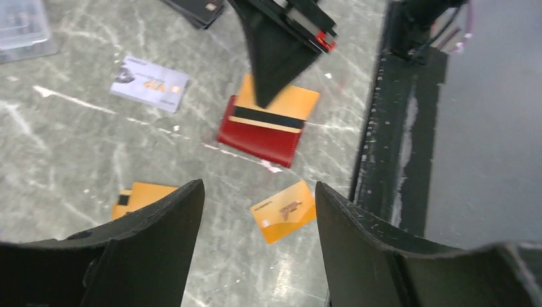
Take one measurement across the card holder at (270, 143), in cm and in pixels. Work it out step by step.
True span: about 10.4 cm
Edge pixels: (223, 117), (296, 145)
Span in pixels = sqrt((296 - 223)^2 + (145 - 117)^2) = 78 px
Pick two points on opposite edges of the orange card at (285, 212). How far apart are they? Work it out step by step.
True span: about 5.3 cm
Edge pixels: (276, 194), (295, 229)
Span in pixels = sqrt((295 - 276)^2 + (229 - 194)^2) = 40 px
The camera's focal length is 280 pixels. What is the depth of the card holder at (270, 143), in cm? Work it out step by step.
Distance = focal length * true span / span in pixels = 280 * 10.4 / 78 = 37.3 cm
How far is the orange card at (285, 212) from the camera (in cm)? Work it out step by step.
Distance = focal length * true span / span in pixels = 280 * 5.3 / 40 = 37.1 cm
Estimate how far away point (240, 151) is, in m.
0.376
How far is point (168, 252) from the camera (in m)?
0.099
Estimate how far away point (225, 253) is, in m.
0.341
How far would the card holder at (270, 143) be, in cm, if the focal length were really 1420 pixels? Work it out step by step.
Distance = focal length * true span / span in pixels = 1420 * 10.4 / 78 = 189.3 cm
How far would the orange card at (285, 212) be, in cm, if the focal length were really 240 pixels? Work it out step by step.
Distance = focal length * true span / span in pixels = 240 * 5.3 / 40 = 31.8 cm
